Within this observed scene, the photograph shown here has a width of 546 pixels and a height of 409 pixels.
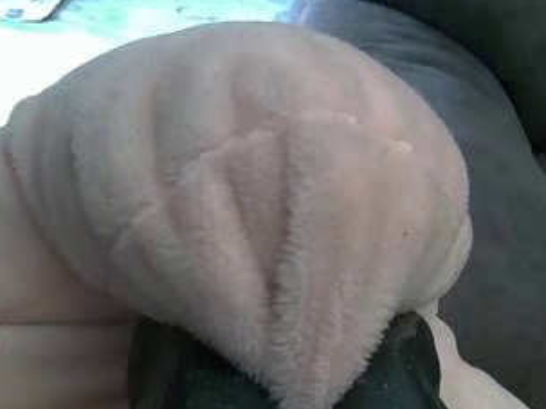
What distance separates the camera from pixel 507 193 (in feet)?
1.843

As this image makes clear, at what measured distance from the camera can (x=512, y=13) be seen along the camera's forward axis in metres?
0.878

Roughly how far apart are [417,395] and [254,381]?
0.56 inches

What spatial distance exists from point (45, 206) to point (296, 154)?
0.044 metres

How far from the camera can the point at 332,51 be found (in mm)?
88

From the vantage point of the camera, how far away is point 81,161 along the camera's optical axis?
0.269 feet

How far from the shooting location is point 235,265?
0.222ft

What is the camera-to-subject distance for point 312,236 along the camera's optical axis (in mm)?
69

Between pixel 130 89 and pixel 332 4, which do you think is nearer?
pixel 130 89

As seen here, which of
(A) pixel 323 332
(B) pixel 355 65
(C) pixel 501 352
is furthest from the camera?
(C) pixel 501 352

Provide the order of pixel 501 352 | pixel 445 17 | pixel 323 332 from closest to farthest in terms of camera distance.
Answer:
pixel 323 332 < pixel 501 352 < pixel 445 17

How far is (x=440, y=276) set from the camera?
8.6cm

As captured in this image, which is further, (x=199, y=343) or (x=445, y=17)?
(x=445, y=17)

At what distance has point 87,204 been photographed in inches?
3.18

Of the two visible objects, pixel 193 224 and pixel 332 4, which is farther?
pixel 332 4

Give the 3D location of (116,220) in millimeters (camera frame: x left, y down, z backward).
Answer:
(16, 2, -75)

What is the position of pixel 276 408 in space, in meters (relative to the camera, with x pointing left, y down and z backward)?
(0.000, 0.018, -0.063)

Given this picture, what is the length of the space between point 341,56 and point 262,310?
1.41 inches

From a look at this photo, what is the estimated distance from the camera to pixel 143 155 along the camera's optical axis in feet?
0.250

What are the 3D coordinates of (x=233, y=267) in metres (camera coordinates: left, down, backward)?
(0.004, 0.006, -0.068)
